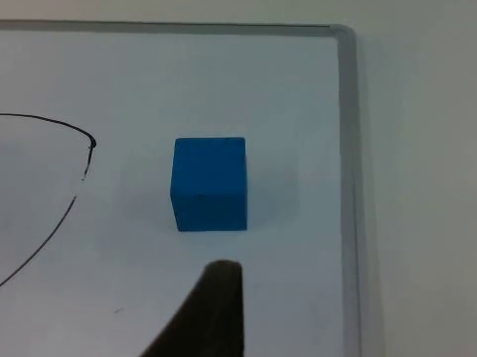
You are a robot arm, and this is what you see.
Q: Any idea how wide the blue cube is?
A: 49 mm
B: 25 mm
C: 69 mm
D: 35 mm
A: A
